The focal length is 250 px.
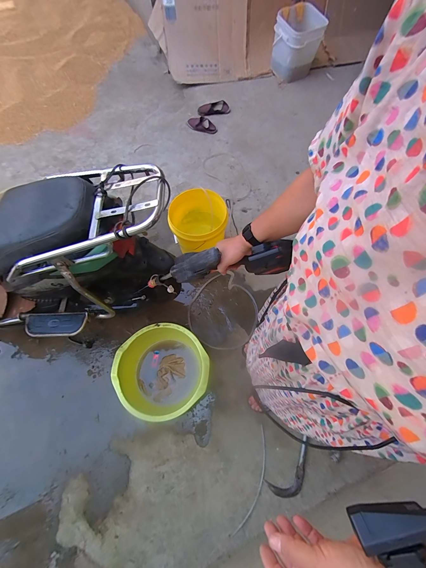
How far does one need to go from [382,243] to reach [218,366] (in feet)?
3.812

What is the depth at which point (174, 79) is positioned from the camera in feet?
7.521

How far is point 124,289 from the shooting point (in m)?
1.080

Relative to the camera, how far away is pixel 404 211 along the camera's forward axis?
176mm

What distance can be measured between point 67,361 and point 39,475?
1.582 feet

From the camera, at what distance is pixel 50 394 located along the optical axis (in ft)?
4.036

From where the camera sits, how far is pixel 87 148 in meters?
1.999

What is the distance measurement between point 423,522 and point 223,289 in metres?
1.231

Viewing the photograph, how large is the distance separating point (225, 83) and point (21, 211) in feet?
7.628

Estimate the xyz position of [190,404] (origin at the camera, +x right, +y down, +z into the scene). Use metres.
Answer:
(-0.094, 0.493, 1.022)

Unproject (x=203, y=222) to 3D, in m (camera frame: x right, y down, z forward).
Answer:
(-0.059, -0.373, 1.509)

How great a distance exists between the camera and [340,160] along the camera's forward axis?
10.09 inches

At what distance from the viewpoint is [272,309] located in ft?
1.554

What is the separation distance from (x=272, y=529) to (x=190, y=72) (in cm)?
297.7

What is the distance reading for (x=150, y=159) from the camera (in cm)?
190.8

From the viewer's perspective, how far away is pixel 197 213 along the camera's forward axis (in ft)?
4.769

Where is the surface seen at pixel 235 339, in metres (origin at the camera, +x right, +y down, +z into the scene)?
(0.118, 0.295, 1.312)

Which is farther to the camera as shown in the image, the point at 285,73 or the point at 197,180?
the point at 285,73

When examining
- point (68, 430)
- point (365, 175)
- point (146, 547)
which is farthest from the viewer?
point (68, 430)

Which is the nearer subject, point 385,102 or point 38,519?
point 385,102

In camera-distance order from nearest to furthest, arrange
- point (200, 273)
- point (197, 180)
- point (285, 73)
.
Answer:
point (200, 273) → point (197, 180) → point (285, 73)

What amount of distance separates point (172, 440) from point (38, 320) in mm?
770

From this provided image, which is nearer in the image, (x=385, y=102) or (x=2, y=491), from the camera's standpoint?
(x=385, y=102)
